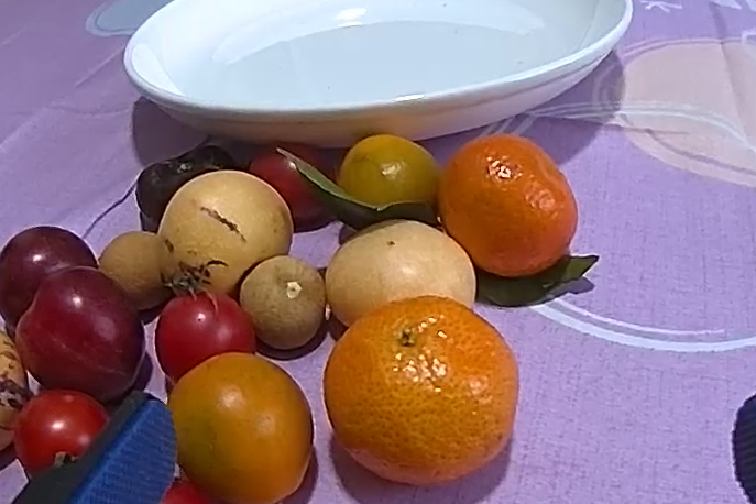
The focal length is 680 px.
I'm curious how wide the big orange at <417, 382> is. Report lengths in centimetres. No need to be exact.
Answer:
5
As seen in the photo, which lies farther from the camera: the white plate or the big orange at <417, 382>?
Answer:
white plate
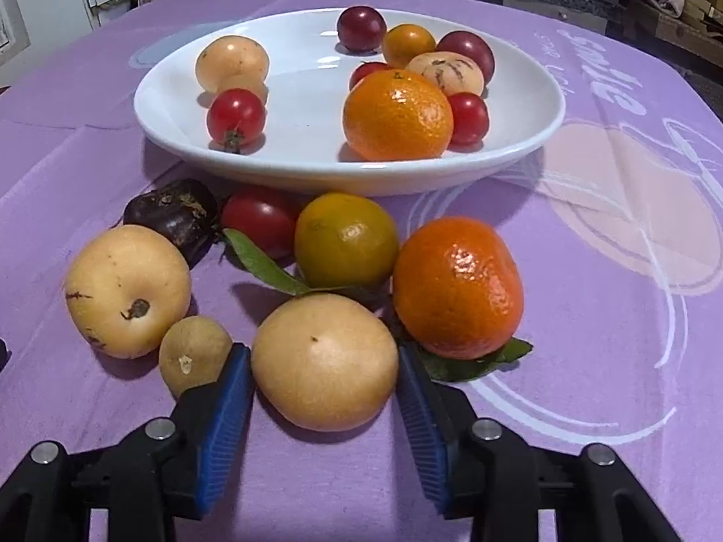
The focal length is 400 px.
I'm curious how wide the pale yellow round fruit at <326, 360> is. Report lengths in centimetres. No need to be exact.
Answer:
4
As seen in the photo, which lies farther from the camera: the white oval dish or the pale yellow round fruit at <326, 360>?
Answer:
white oval dish
